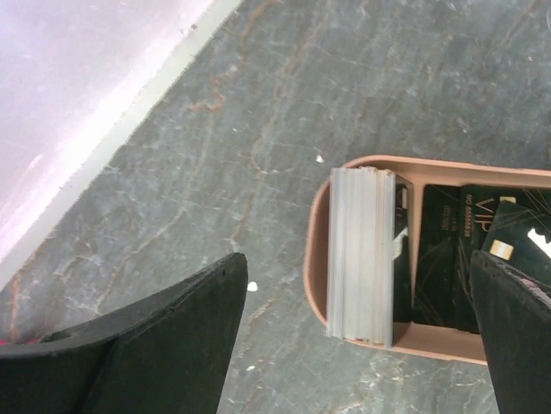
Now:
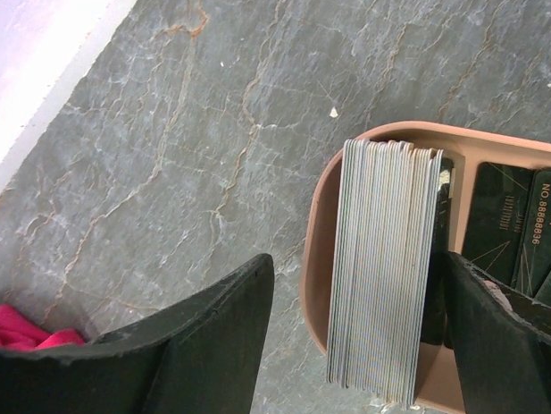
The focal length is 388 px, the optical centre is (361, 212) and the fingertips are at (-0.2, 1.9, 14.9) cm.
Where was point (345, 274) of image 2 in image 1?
[337, 263]
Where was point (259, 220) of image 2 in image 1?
[265, 242]
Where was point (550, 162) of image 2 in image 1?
[471, 179]
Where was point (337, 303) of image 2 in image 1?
[332, 286]
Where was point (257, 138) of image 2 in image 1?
[263, 181]
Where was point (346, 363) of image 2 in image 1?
[343, 324]
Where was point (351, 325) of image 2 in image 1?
[344, 298]
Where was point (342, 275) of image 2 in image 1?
[335, 264]
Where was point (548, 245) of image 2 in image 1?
[476, 236]
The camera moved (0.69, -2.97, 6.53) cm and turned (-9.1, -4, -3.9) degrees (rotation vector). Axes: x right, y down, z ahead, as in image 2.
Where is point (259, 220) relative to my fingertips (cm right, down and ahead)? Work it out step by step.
Match in image 1: (265, 242)
Lens distortion: small
With the camera's turn undone = (265, 242) rotated by (9.1, 4, 3.9) degrees = (294, 175)
Shift in y = 175 - 220 = -45 px
Pixels from centre = 175 - 212 = -37 px
Depth = (focal length * move down - pixels from centre * move ahead) / shift = (388 * (-2.97) - (-37) * 6.53) / (-45) = (-1152.36 - (-241.61)) / (-45) = -910.75 / (-45) = 20.2 cm
Right of the camera = (x - centre x) * depth / focal length = (259 - 361) * 20.2 / 388 = -5.3 cm
Down from the camera = (y - centre y) * depth / focal length = (220 - 212) * 20.2 / 388 = 0.4 cm
From the fingertips = (right, down, depth) - fingertips = (-5.3, 0.4, 20.2) - (-0.2, 1.9, 14.9) = (-5.1, -1.5, 5.3) cm
Between the fingers? no
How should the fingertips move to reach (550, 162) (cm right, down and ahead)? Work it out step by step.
Match in image 1: (471, 179)
Lens distortion: small
With the camera's turn undone = (471, 179) rotated by (9.1, 4, 3.9) degrees = (508, 123)
Shift in x = 508 - 550 = -42 px
Pixels from centre = 508 - 361 = 147 px
Depth = (focal length * move right - pixels from centre * move ahead) / shift = (388 * 0.69 - 147 * 6.53) / (-42) = (267.72 - 959.91) / (-42) = -692.19 / (-42) = 16.5 cm
Right of the camera = (x - centre x) * depth / focal length = (550 - 361) * 16.5 / 388 = 8.0 cm
Down from the camera = (y - centre y) * depth / focal length = (162 - 212) * 16.5 / 388 = -2.1 cm
From the fingertips = (right, down, depth) - fingertips = (8.0, -2.1, 16.5) - (-0.2, 1.9, 14.9) = (8.2, -4.0, 1.6) cm
Between the fingers? no
